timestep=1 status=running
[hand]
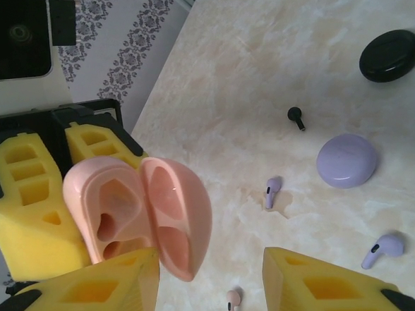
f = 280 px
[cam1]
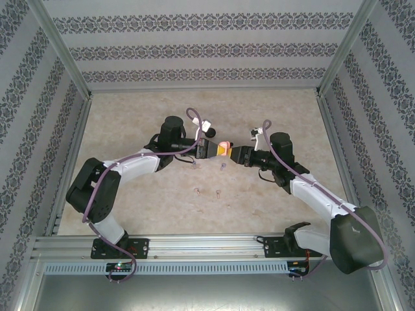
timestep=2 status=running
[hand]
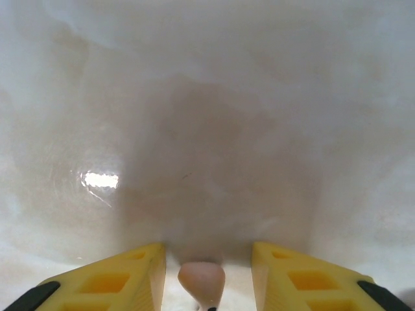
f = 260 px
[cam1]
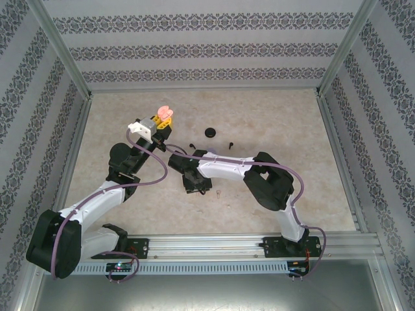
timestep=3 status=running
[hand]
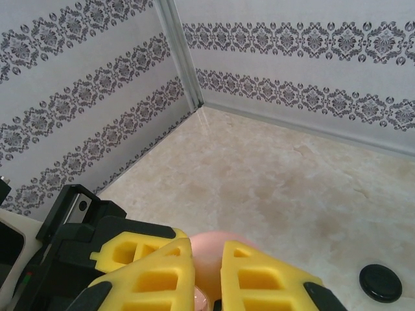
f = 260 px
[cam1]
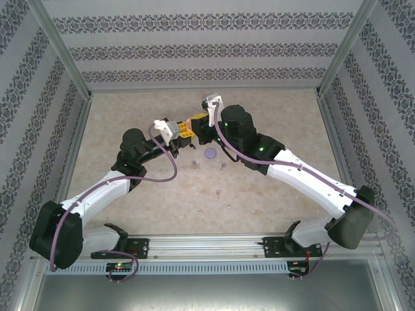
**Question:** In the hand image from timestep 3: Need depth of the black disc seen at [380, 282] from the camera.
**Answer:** Maybe 13.5 in.

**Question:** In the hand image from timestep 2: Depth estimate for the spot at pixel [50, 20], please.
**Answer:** Roughly 2.6 in.

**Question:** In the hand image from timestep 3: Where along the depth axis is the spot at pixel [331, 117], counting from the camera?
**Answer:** It's about 23.0 in away.

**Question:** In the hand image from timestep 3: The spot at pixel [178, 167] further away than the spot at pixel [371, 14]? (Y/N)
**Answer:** Y

